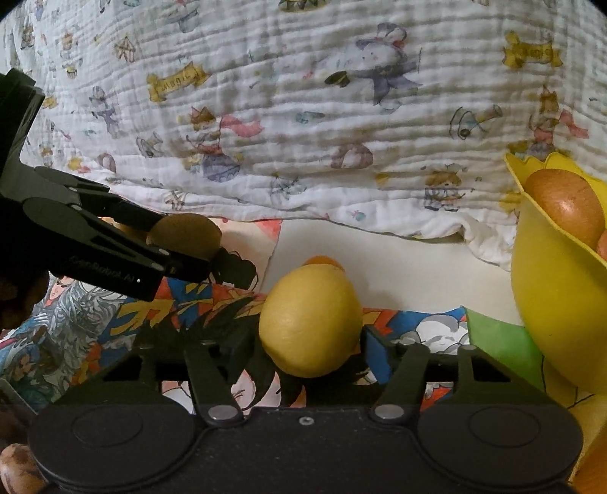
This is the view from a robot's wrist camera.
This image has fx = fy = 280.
What distance is the surface at (x=360, y=375) from the camera at? Answer in a sentence. -> In this image, the depth of the surface at (x=360, y=375) is roughly 15.4 centimeters.
Distance of the surface at (x=411, y=450) from the lens? Answer in a sentence. -> Along the camera's viewing axis, the surface at (x=411, y=450) is 4.3 centimeters out.
Estimate the distance between the camera and the surface at (x=453, y=214). Answer in a sentence. -> The surface at (x=453, y=214) lies at roughly 23.0 centimeters from the camera.
